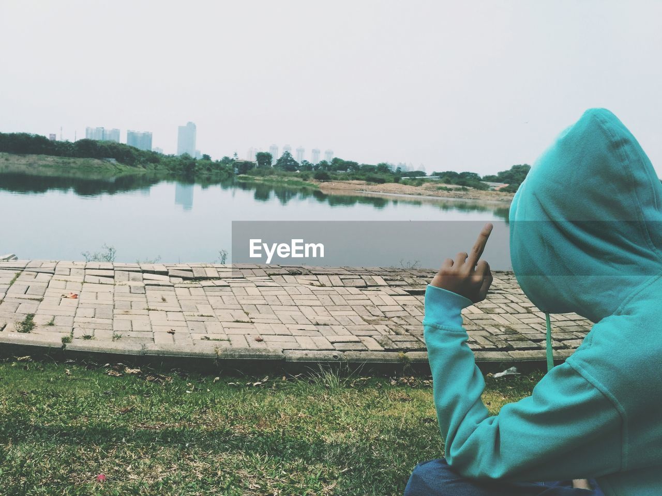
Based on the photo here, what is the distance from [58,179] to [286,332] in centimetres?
2000

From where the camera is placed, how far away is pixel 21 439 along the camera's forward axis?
9.11 ft

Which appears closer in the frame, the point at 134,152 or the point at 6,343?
the point at 6,343

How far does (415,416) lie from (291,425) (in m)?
0.77

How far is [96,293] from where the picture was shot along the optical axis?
5438 mm

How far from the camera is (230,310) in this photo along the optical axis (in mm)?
5312

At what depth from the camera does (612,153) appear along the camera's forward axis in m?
1.14

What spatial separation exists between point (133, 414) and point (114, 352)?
783 mm

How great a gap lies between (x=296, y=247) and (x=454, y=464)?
26.9 ft

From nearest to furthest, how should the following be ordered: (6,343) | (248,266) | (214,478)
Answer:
1. (214,478)
2. (6,343)
3. (248,266)

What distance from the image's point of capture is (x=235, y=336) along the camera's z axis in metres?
4.58

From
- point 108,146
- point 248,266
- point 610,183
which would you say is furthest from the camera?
point 108,146

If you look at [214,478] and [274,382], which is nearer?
[214,478]

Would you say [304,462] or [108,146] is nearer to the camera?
[304,462]

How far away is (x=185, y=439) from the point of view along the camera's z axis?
2.88m

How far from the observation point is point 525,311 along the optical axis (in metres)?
6.08

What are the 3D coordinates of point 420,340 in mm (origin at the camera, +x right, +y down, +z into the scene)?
(740, 761, 4758)

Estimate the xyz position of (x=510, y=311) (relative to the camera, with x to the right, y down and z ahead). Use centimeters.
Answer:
(188, 66, 604)

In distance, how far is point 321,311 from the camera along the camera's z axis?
18.1ft

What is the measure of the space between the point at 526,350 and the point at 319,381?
1924mm

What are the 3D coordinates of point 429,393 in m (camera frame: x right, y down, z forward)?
(0.67, 0.99, 3.93)

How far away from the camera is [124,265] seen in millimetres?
6531

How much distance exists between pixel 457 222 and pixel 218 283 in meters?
9.23
